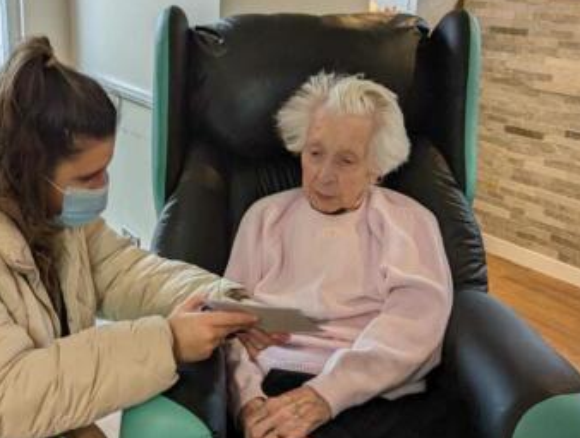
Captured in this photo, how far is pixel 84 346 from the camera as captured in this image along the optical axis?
1094 mm

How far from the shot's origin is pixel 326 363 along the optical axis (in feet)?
4.86

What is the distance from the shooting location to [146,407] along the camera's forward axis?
3.81ft

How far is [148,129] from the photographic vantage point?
2.92 metres

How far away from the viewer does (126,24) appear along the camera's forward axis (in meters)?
2.94

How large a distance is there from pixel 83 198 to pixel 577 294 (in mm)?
2953

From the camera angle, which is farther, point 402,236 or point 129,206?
point 129,206

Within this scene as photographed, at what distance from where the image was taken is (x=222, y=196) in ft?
5.80

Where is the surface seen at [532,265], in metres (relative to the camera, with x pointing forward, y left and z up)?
(3.95, -1.15, -0.23)

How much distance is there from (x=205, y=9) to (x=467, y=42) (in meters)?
0.93

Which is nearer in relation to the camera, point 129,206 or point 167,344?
point 167,344

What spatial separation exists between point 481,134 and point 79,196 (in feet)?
10.7

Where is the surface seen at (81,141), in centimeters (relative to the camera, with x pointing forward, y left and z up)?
(111, 30, 11)

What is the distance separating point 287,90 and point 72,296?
0.75 meters

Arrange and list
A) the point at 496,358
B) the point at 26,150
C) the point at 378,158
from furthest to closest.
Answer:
the point at 378,158 → the point at 496,358 → the point at 26,150

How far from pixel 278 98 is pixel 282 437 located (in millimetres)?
803

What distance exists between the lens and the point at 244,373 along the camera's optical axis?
1420 millimetres

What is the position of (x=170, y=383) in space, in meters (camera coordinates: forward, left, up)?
(1.15, 0.18, -0.25)

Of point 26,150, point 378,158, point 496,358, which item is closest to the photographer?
point 26,150

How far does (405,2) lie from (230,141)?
3577 mm

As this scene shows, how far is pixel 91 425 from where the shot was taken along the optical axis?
1200 mm

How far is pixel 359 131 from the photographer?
158 cm

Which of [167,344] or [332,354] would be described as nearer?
[167,344]
